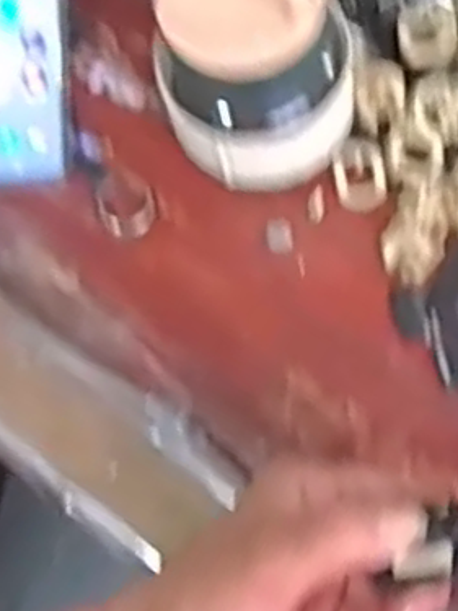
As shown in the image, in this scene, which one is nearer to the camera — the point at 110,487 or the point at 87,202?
the point at 110,487

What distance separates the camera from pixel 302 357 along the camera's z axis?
42.6cm

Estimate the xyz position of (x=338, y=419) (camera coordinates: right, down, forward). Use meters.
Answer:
(0.045, 0.046, 0.417)

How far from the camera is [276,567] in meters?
0.310

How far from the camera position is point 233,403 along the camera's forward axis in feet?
1.395

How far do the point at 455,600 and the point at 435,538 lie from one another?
0.293 feet

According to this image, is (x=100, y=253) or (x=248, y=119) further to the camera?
(x=100, y=253)

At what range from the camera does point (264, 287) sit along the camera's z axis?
17.06 inches

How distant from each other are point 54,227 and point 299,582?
0.674ft

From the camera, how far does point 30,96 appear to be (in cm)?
44.6

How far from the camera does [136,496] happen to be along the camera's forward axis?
0.408 metres

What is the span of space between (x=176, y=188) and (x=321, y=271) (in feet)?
0.245

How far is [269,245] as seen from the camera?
0.431 m

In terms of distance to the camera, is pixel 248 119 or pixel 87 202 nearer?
pixel 248 119

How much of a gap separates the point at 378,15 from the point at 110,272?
0.164m

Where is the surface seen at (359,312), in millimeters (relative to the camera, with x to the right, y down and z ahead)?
(55, 3, 426)

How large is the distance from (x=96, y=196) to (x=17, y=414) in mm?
98

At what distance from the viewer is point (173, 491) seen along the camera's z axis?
0.407 metres

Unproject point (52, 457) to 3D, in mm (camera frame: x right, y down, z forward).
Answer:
(-68, 58, 415)

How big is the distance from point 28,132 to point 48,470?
143 millimetres

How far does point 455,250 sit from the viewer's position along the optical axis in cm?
41.7
